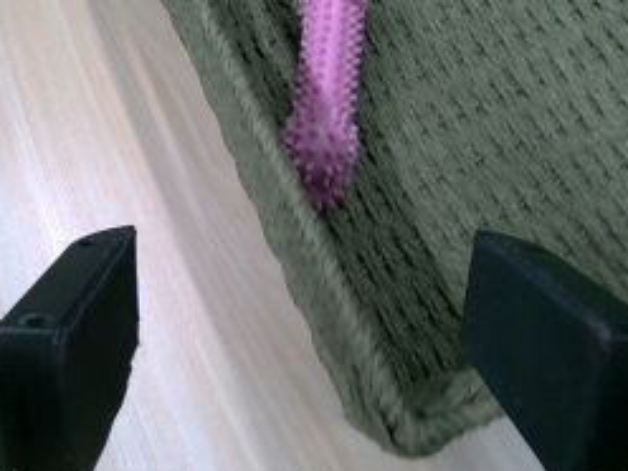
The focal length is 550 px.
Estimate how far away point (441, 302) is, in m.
0.240
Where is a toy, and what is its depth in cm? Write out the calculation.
Position in the image: (327, 72)
Opposite edges: (299, 66), (357, 71)
Size in pixels = √((357 - 299)² + (71 - 66)²) = 58 px
Actual size ≈ 2.4 cm
Depth = focal length × actual size / size in pixels = 550 × 2.4 / 58 = 22.8 cm
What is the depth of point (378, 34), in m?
0.282
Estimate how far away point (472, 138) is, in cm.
25.9
